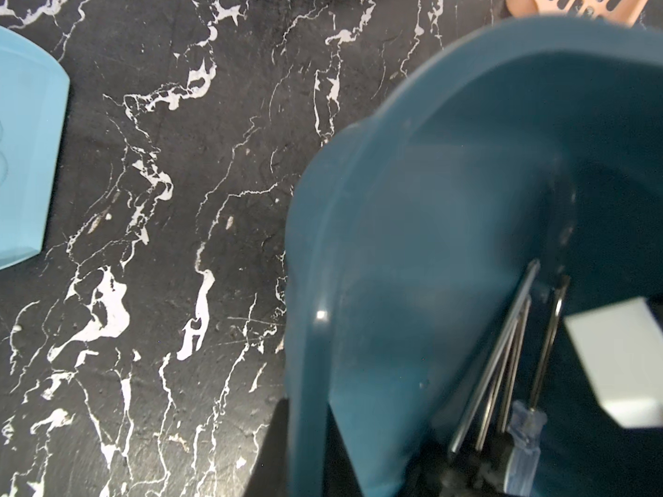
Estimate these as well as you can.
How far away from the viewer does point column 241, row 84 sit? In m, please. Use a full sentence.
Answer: The camera is separated from point column 241, row 84 by 0.210m.
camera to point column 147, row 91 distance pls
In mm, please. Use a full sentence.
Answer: Point column 147, row 91 lies at roughly 198mm from the camera.
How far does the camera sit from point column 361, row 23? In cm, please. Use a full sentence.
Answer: The camera is separated from point column 361, row 23 by 23.0cm.
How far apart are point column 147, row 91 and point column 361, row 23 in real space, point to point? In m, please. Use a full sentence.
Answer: The vector from point column 147, row 91 to point column 361, row 23 has a length of 0.159m.
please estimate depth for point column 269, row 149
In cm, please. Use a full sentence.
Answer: The camera is separated from point column 269, row 149 by 20.9cm.
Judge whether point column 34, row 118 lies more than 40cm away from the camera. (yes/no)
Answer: no
